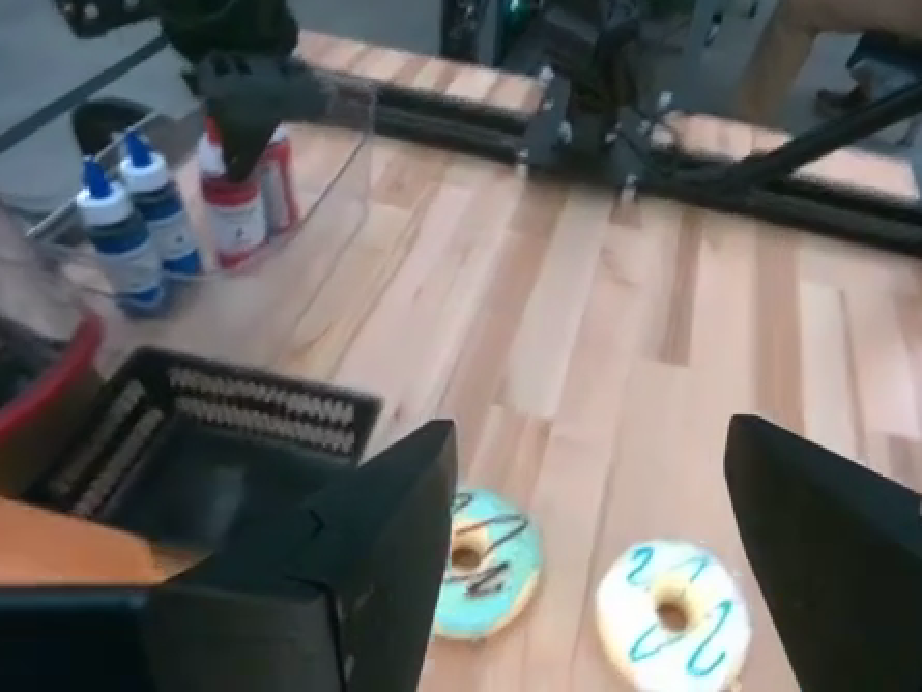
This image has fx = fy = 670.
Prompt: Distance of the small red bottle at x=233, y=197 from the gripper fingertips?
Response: 15.9 in

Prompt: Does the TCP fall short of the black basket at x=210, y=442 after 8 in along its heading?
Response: yes

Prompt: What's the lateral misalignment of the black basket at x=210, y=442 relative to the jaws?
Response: left: 8.6 in

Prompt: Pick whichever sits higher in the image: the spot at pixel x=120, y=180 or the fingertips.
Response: the spot at pixel x=120, y=180

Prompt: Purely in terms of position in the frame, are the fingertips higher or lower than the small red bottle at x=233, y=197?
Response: lower

